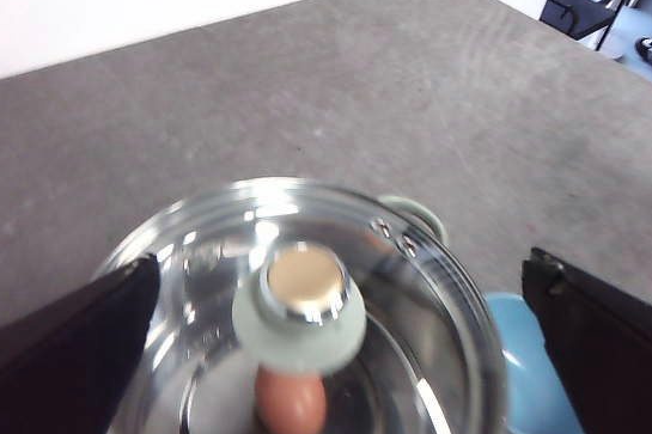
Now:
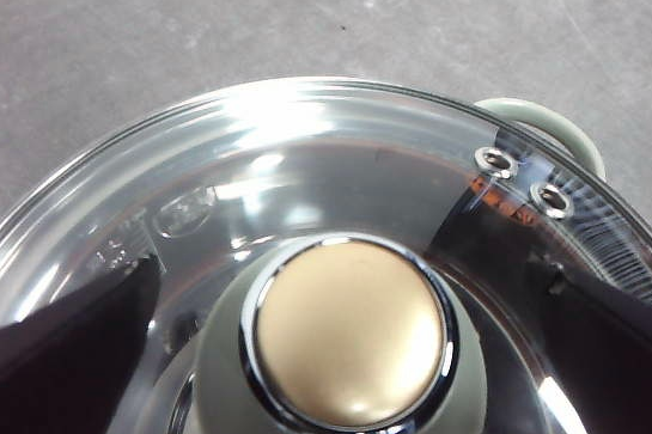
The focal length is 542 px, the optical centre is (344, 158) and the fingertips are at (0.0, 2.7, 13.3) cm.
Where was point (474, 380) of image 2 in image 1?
[358, 308]
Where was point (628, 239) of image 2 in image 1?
[451, 272]
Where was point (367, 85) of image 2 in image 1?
[315, 185]
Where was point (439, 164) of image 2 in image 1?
[354, 230]
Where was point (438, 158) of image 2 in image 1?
[354, 226]
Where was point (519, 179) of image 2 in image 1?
[392, 235]
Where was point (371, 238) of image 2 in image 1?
[318, 250]
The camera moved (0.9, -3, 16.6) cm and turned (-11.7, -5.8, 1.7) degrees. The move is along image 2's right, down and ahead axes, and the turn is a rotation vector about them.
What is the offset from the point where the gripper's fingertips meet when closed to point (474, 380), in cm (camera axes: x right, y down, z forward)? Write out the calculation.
In image 1: (358, 308)
Lens distortion: small
Corrected for the turn = (358, 308) rotated by (11.7, 5.8, -1.7) degrees = (415, 193)
Disparity in y = 193 - 380 = -187 px
Pixels from centre = 193 - 158 = 35 px
Depth = (focal length * move down - pixels from centre * move ahead) / disparity = (542 * (-3) - 35 * 16.6) / (-187) = (-1626 - 581) / (-187) = -2207 / (-187) = 11.8 cm
Right of the camera = (x - centre x) * depth / focal length = (474 - 344) * 11.8 / 542 = 2.8 cm
Down from the camera = (y - centre y) * depth / focal length = (380 - 158) * 11.8 / 542 = 4.8 cm
Offset = (right, down, depth) - fingertips = (2.8, 4.8, 11.8) - (0.0, 2.7, 13.3) = (2.8, 2.1, -1.5) cm
Between the fingers? maybe
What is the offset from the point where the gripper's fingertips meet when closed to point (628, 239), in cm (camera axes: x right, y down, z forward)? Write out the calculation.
In image 1: (451, 272)
Lens distortion: small
Corrected for the turn = (451, 272) rotated by (11.7, 5.8, -1.7) degrees = (508, 157)
Disparity in x = 508 - 628 = -120 px
Pixels from centre = 508 - 344 = 164 px
Depth = (focal length * move right - pixels from centre * move ahead) / disparity = (542 * 0.9 - 164 * 16.6) / (-120) = (487.8 - 2722.4) / (-120) = -2234.6 / (-120) = 18.6 cm
Right of the camera = (x - centre x) * depth / focal length = (628 - 344) * 18.6 / 542 = 9.7 cm
Down from the camera = (y - centre y) * depth / focal length = (239 - 158) * 18.6 / 542 = 2.8 cm
Offset = (right, down, depth) - fingertips = (9.7, 2.8, 18.6) - (0.0, 2.7, 13.3) = (9.7, 0.1, 5.3) cm
Between the fingers? no
